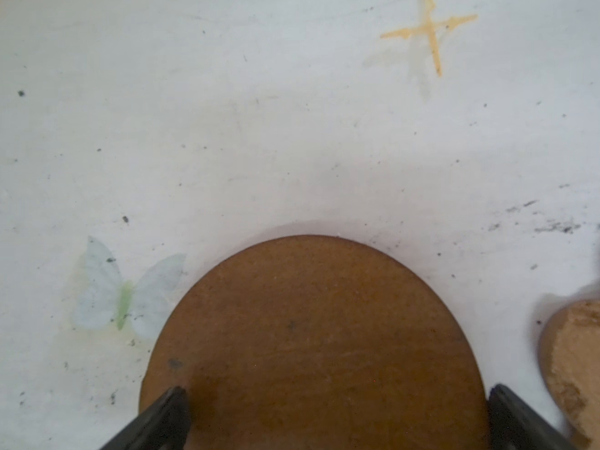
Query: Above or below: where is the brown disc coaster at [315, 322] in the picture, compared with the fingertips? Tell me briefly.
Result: In the picture, the brown disc coaster at [315, 322] is above the fingertips.
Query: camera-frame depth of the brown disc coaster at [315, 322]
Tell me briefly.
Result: Estimated at 91 mm.
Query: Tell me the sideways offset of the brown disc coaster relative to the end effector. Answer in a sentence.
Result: That's 6 mm to the left.
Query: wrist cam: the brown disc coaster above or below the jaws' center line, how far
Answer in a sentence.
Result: Go 24 mm up.
